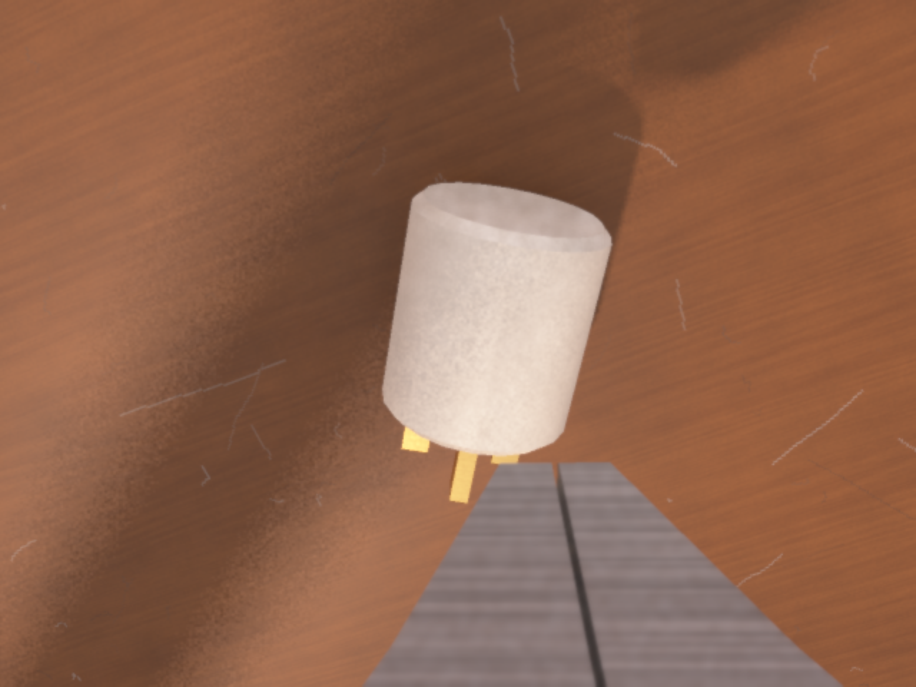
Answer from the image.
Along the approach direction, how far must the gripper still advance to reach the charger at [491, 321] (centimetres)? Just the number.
4.2
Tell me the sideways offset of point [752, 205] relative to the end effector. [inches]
right by 2.1
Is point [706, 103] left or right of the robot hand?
right
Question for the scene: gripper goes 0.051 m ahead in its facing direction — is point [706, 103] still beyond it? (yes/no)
yes
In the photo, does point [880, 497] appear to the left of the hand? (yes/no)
no
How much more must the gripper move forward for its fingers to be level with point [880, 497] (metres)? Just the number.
0.085
